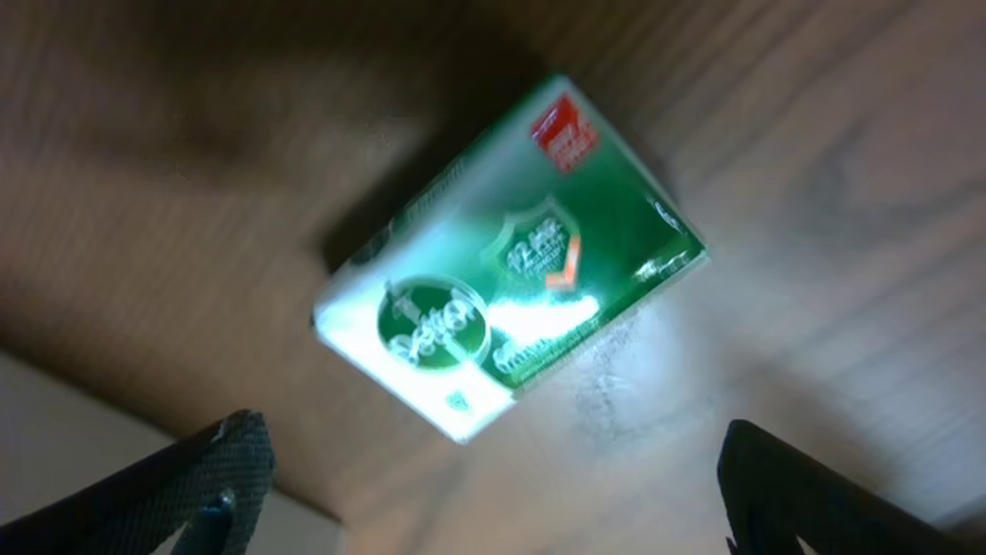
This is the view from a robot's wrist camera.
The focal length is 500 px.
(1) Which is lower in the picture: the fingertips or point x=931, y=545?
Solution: In the picture, point x=931, y=545 appears lower than the fingertips.
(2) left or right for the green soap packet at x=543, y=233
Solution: Right.
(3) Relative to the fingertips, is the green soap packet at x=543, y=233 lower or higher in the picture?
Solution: In the picture, the green soap packet at x=543, y=233 appears higher than the fingertips.
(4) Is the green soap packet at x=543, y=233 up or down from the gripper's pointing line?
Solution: It's up.
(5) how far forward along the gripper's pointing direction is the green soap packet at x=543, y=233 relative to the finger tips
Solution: Still 33 mm.
